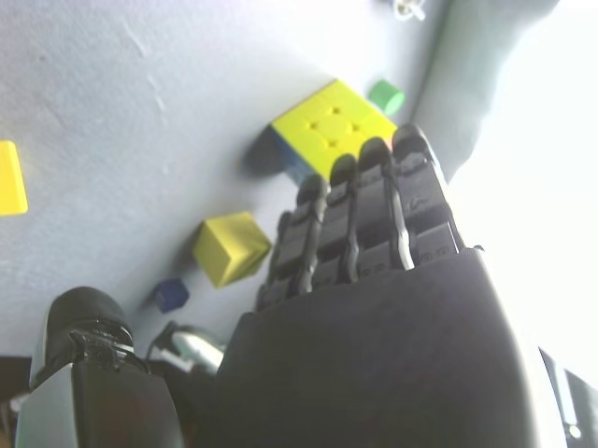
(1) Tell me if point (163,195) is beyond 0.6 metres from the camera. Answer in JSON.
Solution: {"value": false}
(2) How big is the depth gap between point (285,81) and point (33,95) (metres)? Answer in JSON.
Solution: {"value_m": 0.115}
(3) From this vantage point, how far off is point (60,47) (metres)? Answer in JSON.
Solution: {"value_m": 0.164}
